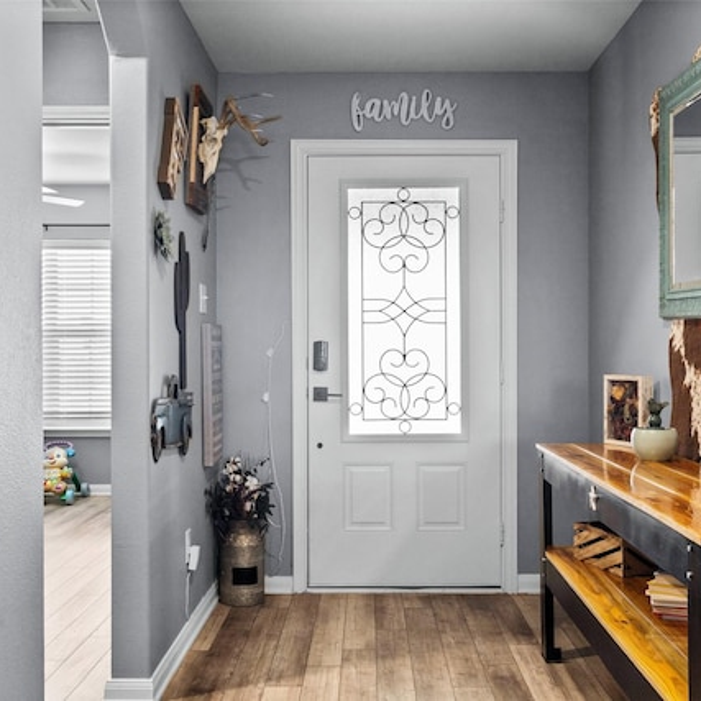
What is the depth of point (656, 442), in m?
2.775
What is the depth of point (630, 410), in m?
3.244
